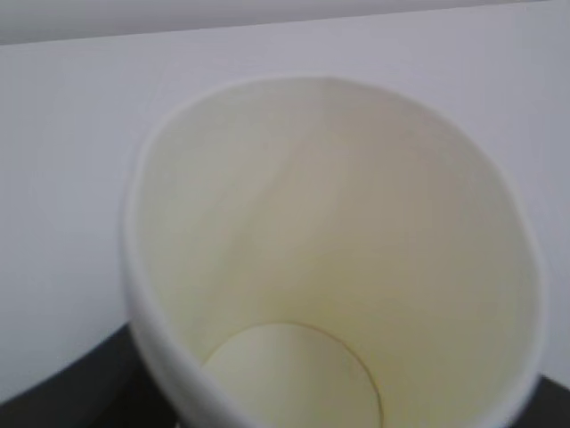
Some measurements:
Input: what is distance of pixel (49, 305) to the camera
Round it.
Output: 14 cm.
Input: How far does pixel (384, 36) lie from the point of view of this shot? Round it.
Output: 37 cm.
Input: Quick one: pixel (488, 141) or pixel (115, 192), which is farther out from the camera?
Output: Pixel (488, 141).
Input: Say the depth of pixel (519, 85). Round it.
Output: 32 cm.
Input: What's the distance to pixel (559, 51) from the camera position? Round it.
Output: 39 cm.
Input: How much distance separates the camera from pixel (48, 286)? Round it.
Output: 15 cm.
